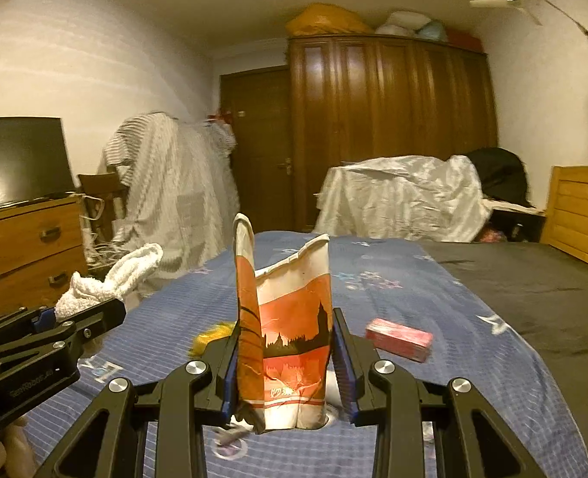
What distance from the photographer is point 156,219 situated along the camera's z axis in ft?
4.461

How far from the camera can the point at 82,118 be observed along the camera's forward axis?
1.072 m

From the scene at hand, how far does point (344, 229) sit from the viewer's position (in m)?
1.599

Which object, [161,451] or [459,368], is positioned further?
[459,368]

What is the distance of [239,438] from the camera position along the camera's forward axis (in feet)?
0.782

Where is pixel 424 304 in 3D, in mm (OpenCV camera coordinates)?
(334, 163, 603)

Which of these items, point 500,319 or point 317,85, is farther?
point 317,85

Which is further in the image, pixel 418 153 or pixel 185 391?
pixel 418 153

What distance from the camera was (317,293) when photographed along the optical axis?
10.5 centimetres

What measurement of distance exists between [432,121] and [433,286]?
1.786 m

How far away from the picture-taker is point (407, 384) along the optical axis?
0.213 feet

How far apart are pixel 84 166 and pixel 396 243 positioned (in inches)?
70.41

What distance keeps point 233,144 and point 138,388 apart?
105.22 inches

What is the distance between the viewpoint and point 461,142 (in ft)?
6.040

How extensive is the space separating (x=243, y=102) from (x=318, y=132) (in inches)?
45.21

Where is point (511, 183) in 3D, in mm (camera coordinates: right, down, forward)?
(1518, -408, 1363)

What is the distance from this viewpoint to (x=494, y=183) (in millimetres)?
1398
